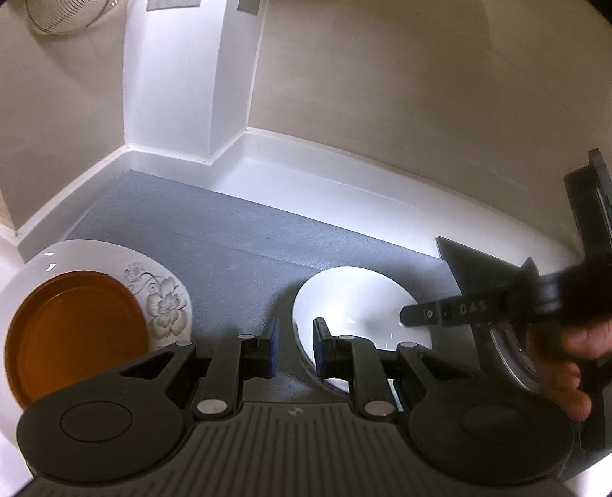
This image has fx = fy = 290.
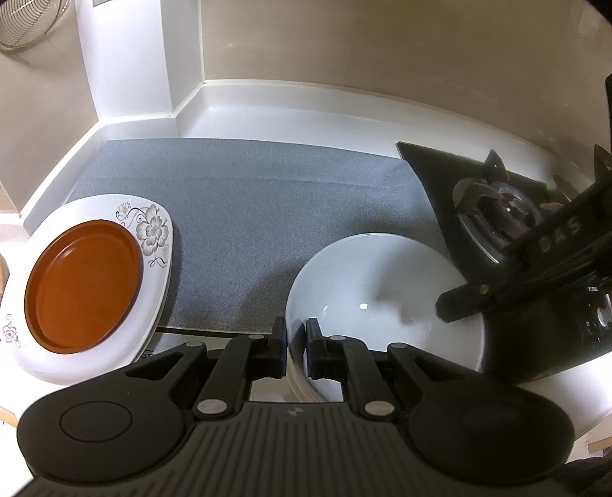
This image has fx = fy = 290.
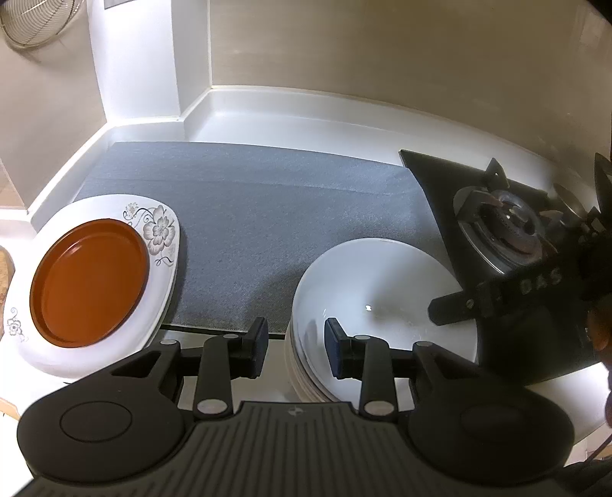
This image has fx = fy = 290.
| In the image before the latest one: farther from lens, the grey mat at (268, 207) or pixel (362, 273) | The grey mat at (268, 207). |
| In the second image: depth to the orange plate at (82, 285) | 0.215 meters. |
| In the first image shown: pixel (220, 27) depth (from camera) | 0.232 meters. |
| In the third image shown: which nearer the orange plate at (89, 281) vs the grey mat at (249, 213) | The orange plate. |
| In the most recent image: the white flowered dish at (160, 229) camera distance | 0.250 meters. |
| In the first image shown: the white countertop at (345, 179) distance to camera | 0.480 meters. |
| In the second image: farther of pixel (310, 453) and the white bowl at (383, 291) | The white bowl at (383, 291). |
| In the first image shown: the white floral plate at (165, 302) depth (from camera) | 0.210 meters. |
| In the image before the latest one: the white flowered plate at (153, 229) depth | 0.243 meters. |
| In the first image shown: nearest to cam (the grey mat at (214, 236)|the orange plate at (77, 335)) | The orange plate. |
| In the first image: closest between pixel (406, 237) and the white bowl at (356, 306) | The white bowl at (356, 306). |
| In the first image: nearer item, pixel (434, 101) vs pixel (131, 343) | Pixel (131, 343). |
